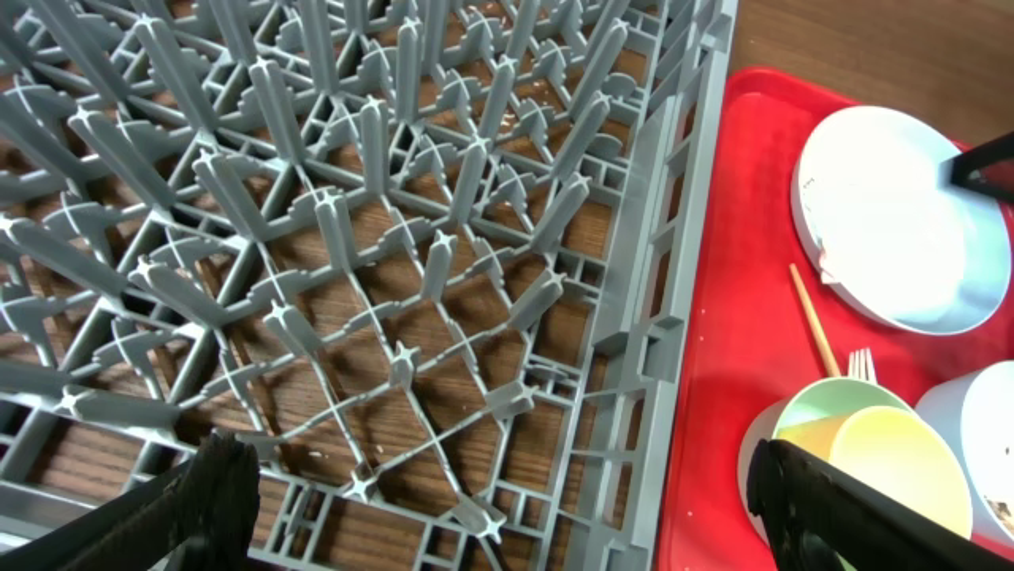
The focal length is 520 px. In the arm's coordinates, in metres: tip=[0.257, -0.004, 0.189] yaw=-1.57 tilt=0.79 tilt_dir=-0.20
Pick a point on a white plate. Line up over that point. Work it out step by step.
White plate: at (907, 243)
Where the gripper would land: (435, 460)
Gap right in the picture ≈ 0.355 m
Gap up in the picture ≈ 0.161 m
Picture right, in the arm's axes = (cos(yaw), sin(yaw)) = (cos(-1.57), sin(-1.57)) = (0.001, -1.000)
Picture up, in the arm's axes = (-sin(yaw), cos(yaw)) = (1.000, 0.001)
Move = gap right × picture right + gap up × picture up = 0.355 × (0.001, -1.000) + 0.161 × (1.000, 0.001) = (0.161, -0.355) m
New position = tip + move = (0.257, -0.004) + (0.161, -0.355) = (0.418, -0.359) m
Length of the move = √(0.161² + (-0.355)²) = 0.390 m
Lined up to begin with (within 0.02 m)? 0.390 ≥ 0.02, so no
